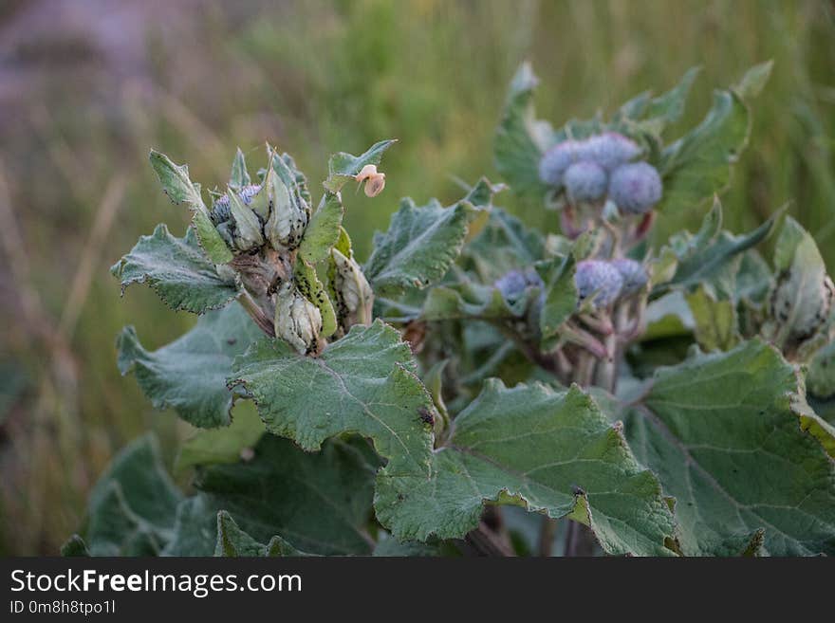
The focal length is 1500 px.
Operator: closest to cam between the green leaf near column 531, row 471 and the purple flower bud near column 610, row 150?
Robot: The green leaf is nearer the lens.
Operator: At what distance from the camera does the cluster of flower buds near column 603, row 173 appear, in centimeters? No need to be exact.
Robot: About 73 centimeters.
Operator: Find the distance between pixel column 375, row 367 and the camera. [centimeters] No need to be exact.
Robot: It's 59 centimeters away.
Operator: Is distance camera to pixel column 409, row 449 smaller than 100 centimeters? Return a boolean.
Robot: true
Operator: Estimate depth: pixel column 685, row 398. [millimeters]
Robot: Approximately 691 millimeters.
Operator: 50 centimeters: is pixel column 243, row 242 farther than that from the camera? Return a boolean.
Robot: true
